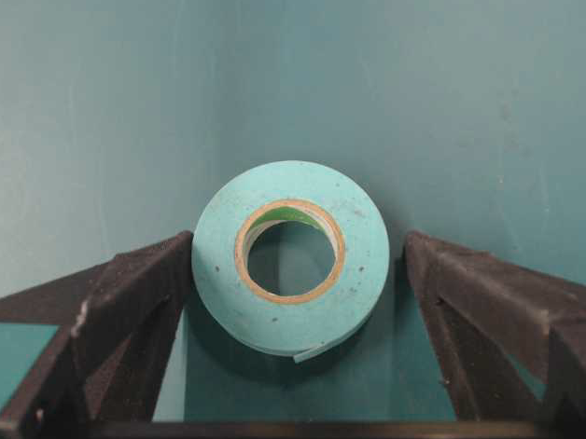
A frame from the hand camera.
**Where along the depth axis is the spot at x=299, y=98, counting from the camera? Answer in a sentence.**
Looking through the camera, the spot at x=299, y=98 is about 191 millimetres away.

**How far does the spot at x=345, y=282 lie from the point of view of this shot? Answer in a sentence.**
As far as I can tell, the spot at x=345, y=282 is 159 millimetres from the camera.

**Please tell me the depth of the spot at x=481, y=112 as seen from the camera. Answer in a sentence.**
The range from the camera to the spot at x=481, y=112 is 186 millimetres.

